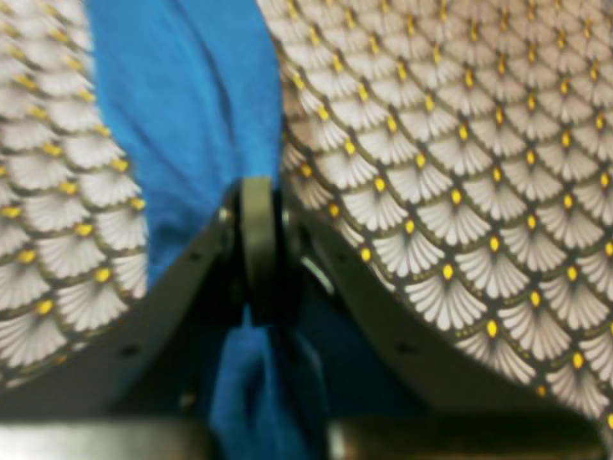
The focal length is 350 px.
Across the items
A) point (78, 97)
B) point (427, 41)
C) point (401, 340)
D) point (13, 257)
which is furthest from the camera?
point (427, 41)

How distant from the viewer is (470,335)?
0.158 meters

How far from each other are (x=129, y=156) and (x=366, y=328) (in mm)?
167

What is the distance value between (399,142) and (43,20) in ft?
0.800

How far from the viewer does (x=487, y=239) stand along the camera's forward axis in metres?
0.177

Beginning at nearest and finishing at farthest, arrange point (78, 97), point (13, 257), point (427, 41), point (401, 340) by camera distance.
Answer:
1. point (401, 340)
2. point (13, 257)
3. point (78, 97)
4. point (427, 41)

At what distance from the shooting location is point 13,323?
141 mm

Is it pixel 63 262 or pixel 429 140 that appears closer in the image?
pixel 63 262

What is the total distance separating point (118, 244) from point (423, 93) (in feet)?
0.618

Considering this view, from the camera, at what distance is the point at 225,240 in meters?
0.090

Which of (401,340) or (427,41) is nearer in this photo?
(401,340)

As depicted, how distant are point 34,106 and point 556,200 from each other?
290 millimetres

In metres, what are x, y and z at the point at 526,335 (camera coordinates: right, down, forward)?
(0.095, 0.046, 0.161)

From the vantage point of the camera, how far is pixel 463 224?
0.590ft

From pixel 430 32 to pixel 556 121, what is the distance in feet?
0.307

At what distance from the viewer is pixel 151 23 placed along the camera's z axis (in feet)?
0.705

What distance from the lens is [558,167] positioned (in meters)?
0.199

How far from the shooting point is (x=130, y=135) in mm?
184

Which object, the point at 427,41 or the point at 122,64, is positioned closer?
the point at 122,64

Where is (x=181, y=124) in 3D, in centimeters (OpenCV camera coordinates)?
(-6.6, -5.6, 17.8)

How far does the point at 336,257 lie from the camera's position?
83 mm

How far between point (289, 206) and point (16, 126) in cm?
18.4

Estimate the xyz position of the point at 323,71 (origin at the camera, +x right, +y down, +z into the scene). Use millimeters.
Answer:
(10, -96, 215)
